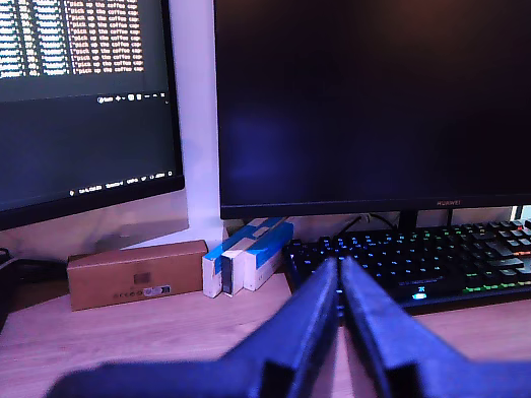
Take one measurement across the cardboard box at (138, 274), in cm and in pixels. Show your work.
True size ≈ 6.1 cm
Edge pixels: (134, 249), (142, 299)
Size in the image = √((142 - 134)² + (299 - 249)²) = 51 px
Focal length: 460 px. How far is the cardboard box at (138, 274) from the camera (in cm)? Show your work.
Depth = focal length × true size / size in the image = 460 × 6.1 / 51 = 55.0 cm
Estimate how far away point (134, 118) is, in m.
0.502
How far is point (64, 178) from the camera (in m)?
0.462
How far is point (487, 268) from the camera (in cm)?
59.0
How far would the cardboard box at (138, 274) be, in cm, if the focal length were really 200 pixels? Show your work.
Depth = focal length × true size / size in the image = 200 × 6.1 / 51 = 23.9 cm
